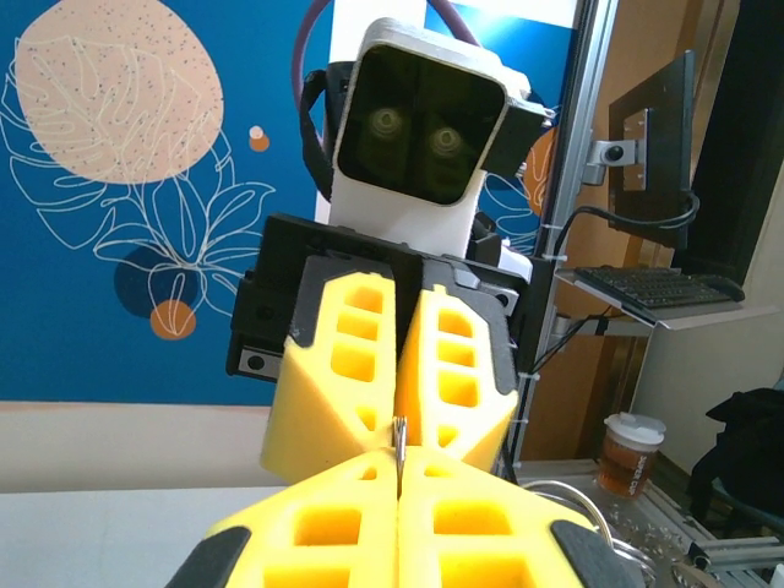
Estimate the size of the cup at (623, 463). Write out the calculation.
Real size ≈ 14.8 cm
Endpoints: (615, 494), (638, 415)
Apparent size = √((638 − 615)² + (494 − 415)²) = 82 px
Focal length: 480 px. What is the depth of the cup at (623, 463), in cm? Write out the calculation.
Depth = focal length × real size / apparent size = 480 × 14.8 / 82 = 86.6 cm
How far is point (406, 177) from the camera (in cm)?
15.2
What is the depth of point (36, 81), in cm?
58.2
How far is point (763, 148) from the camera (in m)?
2.091
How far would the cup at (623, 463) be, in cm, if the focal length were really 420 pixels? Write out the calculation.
Depth = focal length × real size / apparent size = 420 × 14.8 / 82 = 75.8 cm
